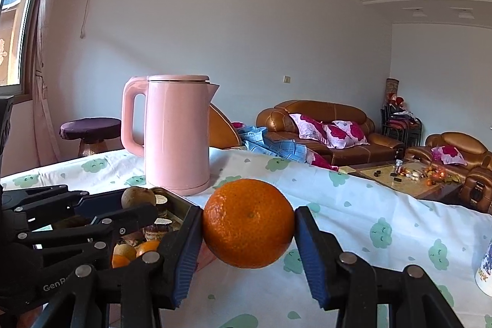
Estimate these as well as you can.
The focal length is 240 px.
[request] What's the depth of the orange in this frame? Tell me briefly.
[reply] Around 0.101 m.
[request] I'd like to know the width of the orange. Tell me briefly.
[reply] Somewhere near 0.043 m.
